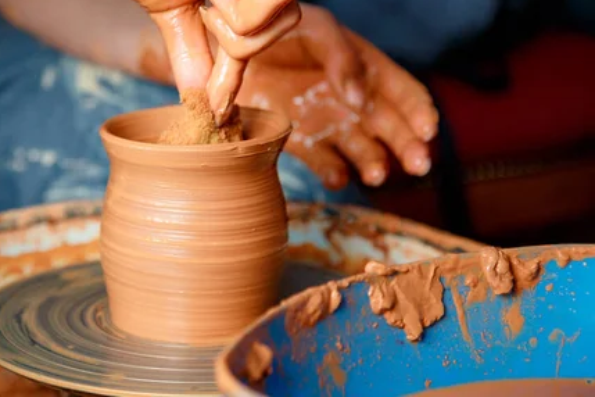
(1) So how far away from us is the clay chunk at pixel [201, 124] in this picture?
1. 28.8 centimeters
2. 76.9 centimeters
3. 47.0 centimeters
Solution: 2. 76.9 centimeters
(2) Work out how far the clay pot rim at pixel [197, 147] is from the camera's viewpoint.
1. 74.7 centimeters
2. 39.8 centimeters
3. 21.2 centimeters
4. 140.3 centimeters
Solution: 1. 74.7 centimeters
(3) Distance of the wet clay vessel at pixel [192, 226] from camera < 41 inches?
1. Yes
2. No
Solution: 1. Yes
